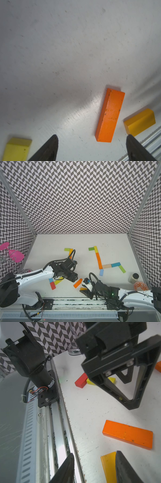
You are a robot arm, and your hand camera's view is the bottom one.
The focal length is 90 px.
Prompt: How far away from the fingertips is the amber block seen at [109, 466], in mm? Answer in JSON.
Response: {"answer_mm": 72}

